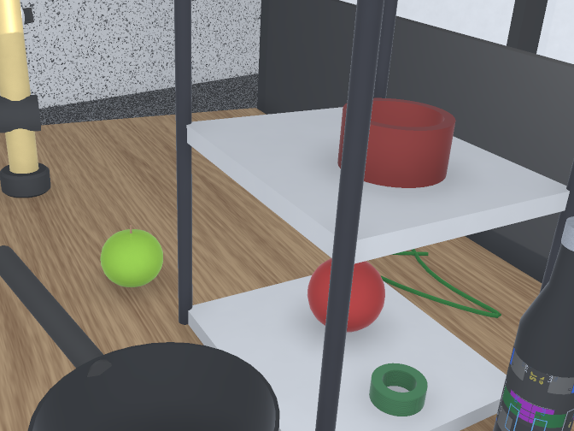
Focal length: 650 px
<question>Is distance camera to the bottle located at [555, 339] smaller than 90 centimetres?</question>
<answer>Yep.</answer>
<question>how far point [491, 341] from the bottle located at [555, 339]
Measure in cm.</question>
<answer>25.1 centimetres.</answer>
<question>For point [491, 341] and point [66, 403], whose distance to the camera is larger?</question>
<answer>Point [491, 341].</answer>
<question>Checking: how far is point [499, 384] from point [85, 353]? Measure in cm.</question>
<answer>38.6 centimetres.</answer>
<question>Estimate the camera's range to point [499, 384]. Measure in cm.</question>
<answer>63.2 centimetres.</answer>
